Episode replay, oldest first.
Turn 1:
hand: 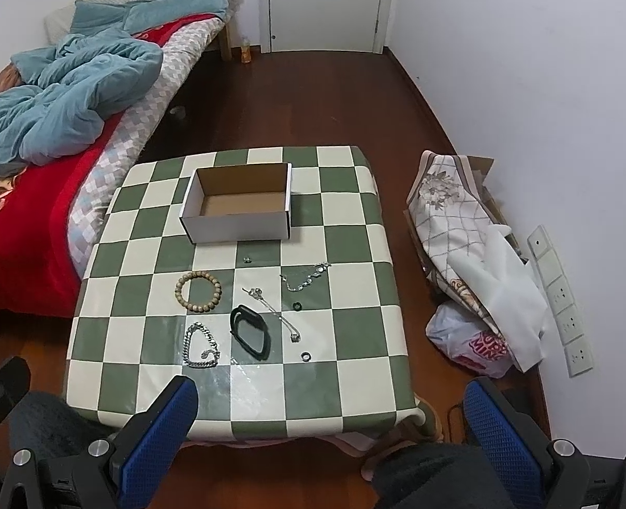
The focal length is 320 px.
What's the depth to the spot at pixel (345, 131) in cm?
Around 150.4 cm
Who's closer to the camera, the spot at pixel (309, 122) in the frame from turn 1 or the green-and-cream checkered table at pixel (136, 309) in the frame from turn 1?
The green-and-cream checkered table at pixel (136, 309) in the frame from turn 1
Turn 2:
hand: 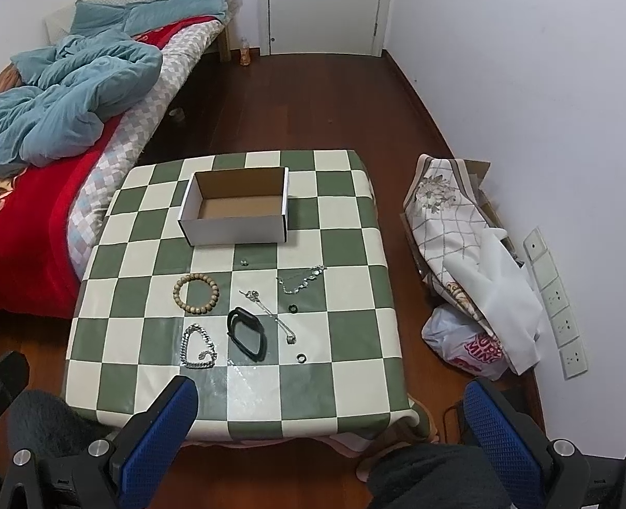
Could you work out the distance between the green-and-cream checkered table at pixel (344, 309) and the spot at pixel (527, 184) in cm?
Around 77.1 cm
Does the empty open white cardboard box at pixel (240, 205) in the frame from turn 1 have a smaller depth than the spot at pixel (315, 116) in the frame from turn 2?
Yes
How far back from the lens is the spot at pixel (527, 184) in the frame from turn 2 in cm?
Around 82.3 cm
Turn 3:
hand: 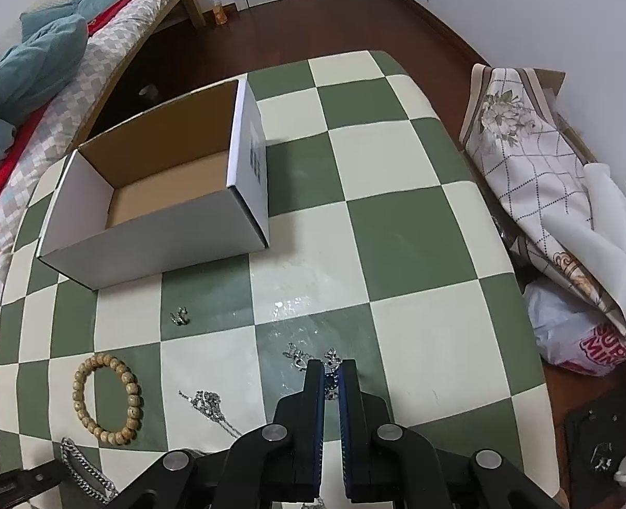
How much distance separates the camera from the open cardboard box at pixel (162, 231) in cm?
Around 19.0 cm
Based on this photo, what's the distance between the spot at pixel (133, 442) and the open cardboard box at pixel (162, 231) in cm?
Around 15.6 cm
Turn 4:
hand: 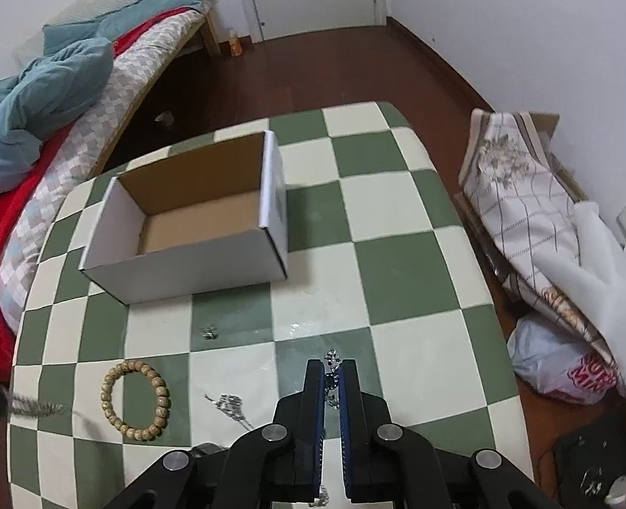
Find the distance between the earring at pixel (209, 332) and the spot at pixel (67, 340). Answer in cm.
Around 19.8 cm
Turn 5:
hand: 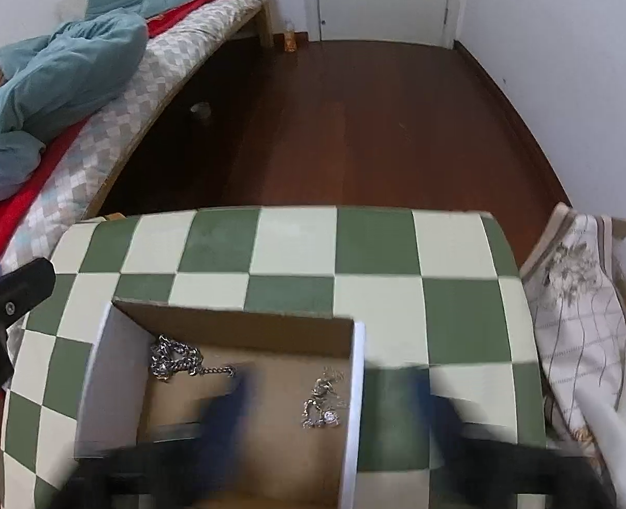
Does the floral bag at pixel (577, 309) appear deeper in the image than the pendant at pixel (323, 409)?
Yes
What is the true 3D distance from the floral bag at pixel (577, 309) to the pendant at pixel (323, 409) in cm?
Around 54.4 cm
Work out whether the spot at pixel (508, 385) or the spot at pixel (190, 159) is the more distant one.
The spot at pixel (190, 159)
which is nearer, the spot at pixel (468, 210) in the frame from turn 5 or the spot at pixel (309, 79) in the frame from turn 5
The spot at pixel (468, 210) in the frame from turn 5
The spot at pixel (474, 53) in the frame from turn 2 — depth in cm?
Around 99.7 cm
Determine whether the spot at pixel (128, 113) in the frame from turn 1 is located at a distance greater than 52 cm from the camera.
Yes
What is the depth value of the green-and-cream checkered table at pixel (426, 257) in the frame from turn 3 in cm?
Around 20.6 cm
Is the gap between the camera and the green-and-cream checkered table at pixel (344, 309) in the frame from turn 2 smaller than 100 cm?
Yes
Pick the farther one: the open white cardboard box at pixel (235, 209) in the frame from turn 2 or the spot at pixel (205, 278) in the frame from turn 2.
The open white cardboard box at pixel (235, 209) in the frame from turn 2
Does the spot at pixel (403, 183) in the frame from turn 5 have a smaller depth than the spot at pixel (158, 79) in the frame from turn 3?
Yes
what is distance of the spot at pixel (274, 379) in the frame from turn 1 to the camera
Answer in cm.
Around 41.9 cm
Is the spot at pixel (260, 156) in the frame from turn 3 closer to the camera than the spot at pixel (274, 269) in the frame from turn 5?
Yes
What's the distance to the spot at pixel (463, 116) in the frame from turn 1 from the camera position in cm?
Around 120.0 cm
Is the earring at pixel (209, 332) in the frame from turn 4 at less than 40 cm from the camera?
Yes
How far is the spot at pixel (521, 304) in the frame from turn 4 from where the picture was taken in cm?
Around 65.6 cm
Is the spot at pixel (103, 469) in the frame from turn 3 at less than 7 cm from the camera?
No
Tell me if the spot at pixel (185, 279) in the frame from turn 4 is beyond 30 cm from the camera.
No
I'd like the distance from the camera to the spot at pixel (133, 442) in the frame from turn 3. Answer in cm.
Around 17.8 cm
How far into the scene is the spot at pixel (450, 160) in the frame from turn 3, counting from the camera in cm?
Around 24.2 cm
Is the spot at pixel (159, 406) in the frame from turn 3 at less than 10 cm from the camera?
No
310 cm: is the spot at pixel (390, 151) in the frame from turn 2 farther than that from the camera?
No
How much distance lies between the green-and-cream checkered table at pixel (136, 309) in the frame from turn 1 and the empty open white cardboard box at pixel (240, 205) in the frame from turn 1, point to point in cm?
Around 27.0 cm
